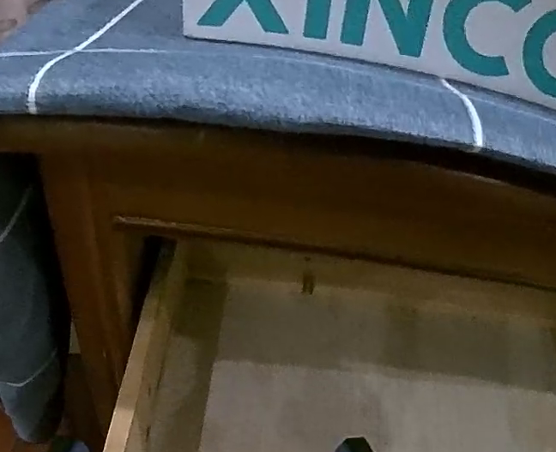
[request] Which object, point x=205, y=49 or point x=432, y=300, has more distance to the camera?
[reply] point x=432, y=300
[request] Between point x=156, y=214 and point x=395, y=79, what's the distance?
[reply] roughly 12.0 cm
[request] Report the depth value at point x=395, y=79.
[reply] roughly 15.7 cm
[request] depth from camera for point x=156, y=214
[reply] roughly 22.7 cm
